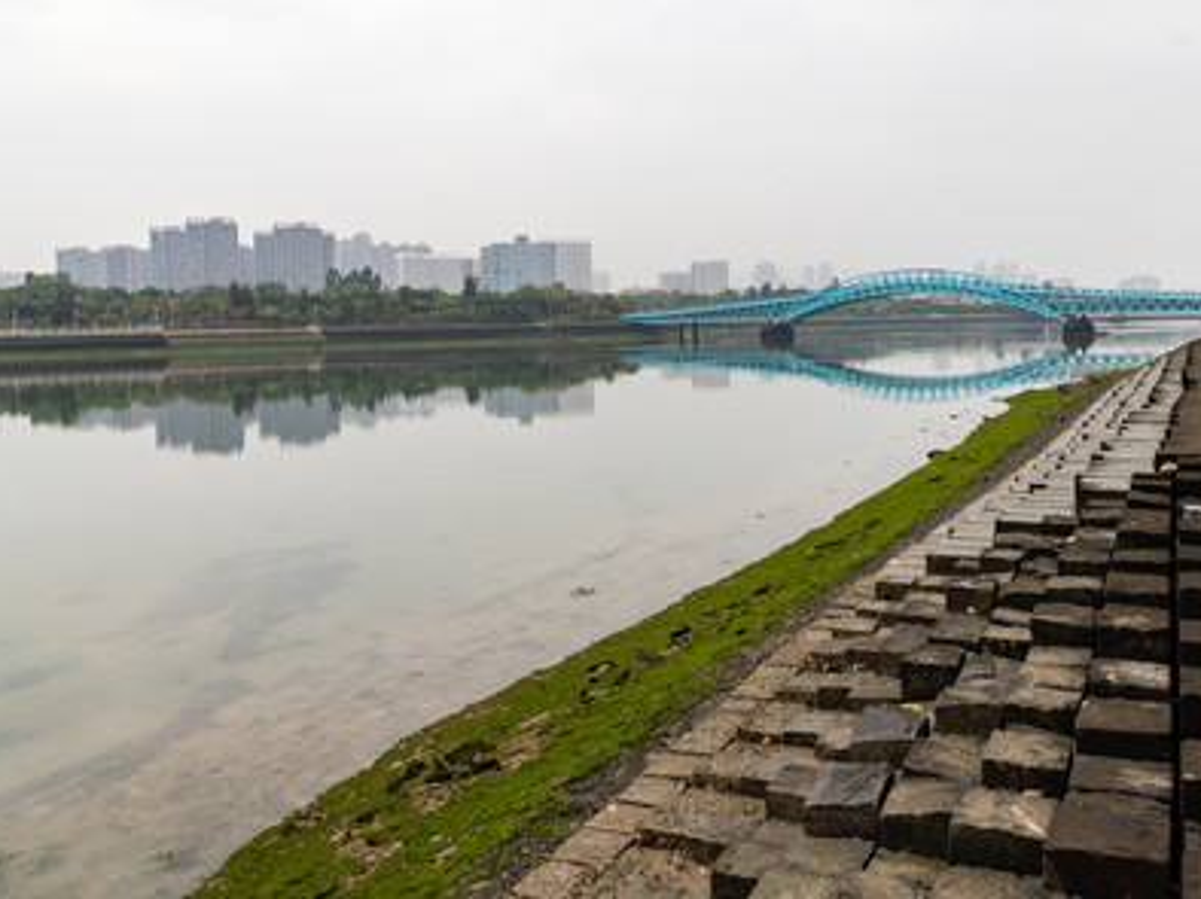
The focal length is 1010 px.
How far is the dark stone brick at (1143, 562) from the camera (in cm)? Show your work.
Opposite edges: (1111, 558), (1169, 562)
Physical span: about 35.0 cm
Apparent span = sqrt((1169 - 1111)^2 + (562 - 558)^2) = 58 px
Depth = focal length * physical span / apparent span = 1010 * 35.0 / 58 = 609.5 cm
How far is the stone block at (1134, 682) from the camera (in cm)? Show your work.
Opposite edges: (1088, 677), (1171, 684)
Physical span: about 37.6 cm
Apparent span = sqrt((1171 - 1088)^2 + (684 - 677)^2) = 83 px
Depth = focal length * physical span / apparent span = 1010 * 37.6 / 83 = 457.5 cm
